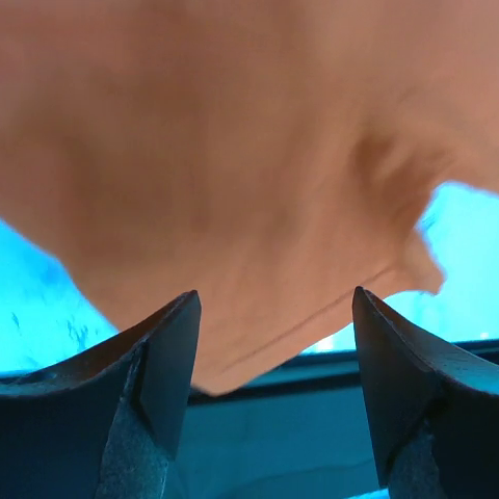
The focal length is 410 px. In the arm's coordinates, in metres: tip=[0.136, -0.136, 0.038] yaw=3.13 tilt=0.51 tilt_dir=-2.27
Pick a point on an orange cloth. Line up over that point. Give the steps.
Orange cloth: at (247, 153)
Spot straight below the gripper: (248, 259)
Error right in the image ~ 0.001 m
Error up in the image ~ 0.047 m
Image right, in the arm's axes = (cos(yaw), sin(yaw)) = (cos(3.13), sin(3.13)) = (-1.000, 0.012)
Image up, in the arm's axes = (-sin(yaw), cos(yaw)) = (-0.012, -1.000)
Move = error right * image right + error up * image up = 0.001 * (-1.000, 0.012) + 0.047 * (-0.012, -1.000) = (-0.002, -0.047) m
New position = tip + move = (0.136, -0.136) + (-0.002, -0.047) = (0.134, -0.183) m
Distance to move = sqrt((-0.002)**2 + (-0.047)**2) = 0.047 m
Lined up already (within 0.02 m)? 0.047 >= 0.02, so no
